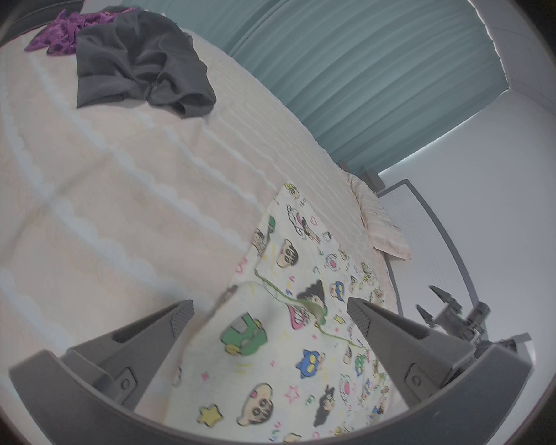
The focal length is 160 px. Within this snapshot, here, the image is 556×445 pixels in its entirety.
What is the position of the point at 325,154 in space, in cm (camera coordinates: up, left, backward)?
(47.4, -33.7, -106.6)

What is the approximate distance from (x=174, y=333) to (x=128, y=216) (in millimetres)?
104

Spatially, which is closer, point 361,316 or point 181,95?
point 361,316

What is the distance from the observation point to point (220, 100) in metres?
0.323

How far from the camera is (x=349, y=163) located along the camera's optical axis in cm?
152.2

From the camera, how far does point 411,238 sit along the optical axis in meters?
0.911

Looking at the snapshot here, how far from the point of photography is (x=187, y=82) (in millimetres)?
171

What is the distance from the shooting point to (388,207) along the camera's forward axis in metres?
1.182

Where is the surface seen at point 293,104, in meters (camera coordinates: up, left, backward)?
(0.970, -0.133, -1.161)

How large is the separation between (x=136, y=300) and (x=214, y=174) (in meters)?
0.172

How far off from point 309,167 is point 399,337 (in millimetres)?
572

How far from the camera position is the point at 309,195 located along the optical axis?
0.423m

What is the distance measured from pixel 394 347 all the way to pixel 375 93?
1633mm

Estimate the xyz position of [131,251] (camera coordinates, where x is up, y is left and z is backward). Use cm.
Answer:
(-2.3, 11.6, -9.9)

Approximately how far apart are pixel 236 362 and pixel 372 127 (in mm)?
1707

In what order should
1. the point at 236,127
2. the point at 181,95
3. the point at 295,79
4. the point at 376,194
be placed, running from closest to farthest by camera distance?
1. the point at 181,95
2. the point at 236,127
3. the point at 295,79
4. the point at 376,194

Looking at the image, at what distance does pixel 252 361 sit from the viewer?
0.419 feet

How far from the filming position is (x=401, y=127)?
1.155 metres

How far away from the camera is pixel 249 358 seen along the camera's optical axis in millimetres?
127

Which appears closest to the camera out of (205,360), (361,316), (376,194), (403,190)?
(361,316)

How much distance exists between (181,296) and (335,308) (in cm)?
25.6

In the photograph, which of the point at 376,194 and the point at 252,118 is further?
the point at 376,194

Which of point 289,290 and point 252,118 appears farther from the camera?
point 252,118
